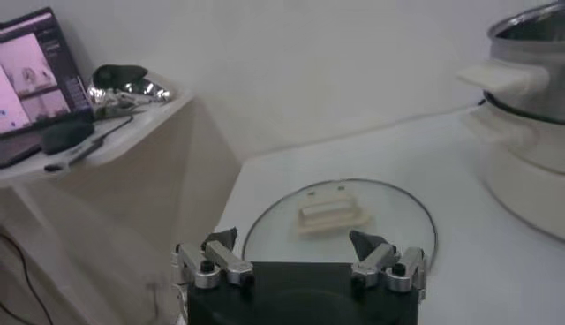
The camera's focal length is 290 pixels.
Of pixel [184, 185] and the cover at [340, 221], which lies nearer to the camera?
cover at [340, 221]
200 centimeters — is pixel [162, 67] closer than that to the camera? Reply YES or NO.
YES
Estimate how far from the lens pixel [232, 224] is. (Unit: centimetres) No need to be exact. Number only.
54
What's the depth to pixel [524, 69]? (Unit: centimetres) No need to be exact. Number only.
28
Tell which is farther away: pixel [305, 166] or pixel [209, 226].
pixel [209, 226]
